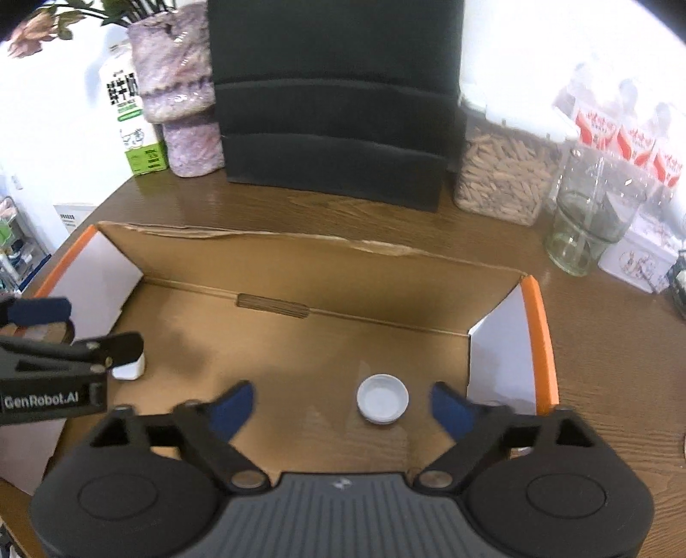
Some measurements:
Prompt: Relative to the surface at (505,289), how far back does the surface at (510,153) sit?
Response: Roughly 2.6 inches

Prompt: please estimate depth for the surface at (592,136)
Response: Roughly 8.5 inches

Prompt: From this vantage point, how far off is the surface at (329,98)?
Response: Roughly 10.0 inches

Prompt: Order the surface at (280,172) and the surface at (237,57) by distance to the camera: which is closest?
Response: The surface at (237,57)

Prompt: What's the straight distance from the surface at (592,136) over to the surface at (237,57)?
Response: Roughly 14.7 inches

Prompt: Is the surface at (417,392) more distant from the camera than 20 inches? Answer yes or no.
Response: No

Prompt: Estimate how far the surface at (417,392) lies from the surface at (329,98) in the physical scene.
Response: Roughly 10.5 inches

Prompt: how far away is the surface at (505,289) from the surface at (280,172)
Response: Roughly 10.7 inches

